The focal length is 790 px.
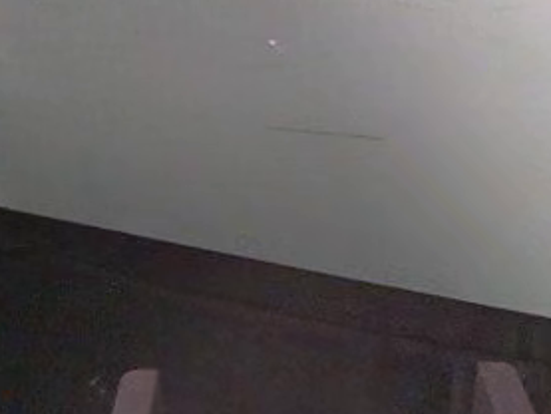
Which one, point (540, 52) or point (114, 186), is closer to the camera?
point (540, 52)

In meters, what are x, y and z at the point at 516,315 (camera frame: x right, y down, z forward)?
(0.122, 0.054, 0.409)

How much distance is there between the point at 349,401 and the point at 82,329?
5.90 inches

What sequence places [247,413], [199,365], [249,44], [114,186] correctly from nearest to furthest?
[247,413] → [199,365] → [249,44] → [114,186]

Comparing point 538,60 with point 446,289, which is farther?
point 446,289

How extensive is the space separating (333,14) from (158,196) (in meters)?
0.314

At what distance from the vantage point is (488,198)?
71.7 centimetres

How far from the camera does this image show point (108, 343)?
416 mm

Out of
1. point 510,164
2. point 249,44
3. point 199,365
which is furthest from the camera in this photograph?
point 249,44

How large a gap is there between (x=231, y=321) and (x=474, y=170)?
14.27 inches

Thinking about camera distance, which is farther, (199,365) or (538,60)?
(538,60)

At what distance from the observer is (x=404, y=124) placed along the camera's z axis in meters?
0.717

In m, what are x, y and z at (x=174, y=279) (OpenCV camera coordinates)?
(-0.058, 0.041, 0.459)

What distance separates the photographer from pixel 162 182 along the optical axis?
0.879 meters

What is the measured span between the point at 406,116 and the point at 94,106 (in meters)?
0.361

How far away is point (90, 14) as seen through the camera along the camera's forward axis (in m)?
0.812

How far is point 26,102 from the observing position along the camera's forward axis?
0.914m

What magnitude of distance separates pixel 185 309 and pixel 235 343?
4.1 cm

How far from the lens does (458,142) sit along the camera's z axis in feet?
2.307

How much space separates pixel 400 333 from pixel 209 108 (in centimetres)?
45.0

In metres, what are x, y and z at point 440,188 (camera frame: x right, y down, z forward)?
(0.153, -0.019, 0.733)

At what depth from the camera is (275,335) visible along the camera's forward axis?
0.412 m

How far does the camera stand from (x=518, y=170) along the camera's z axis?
69.2 cm
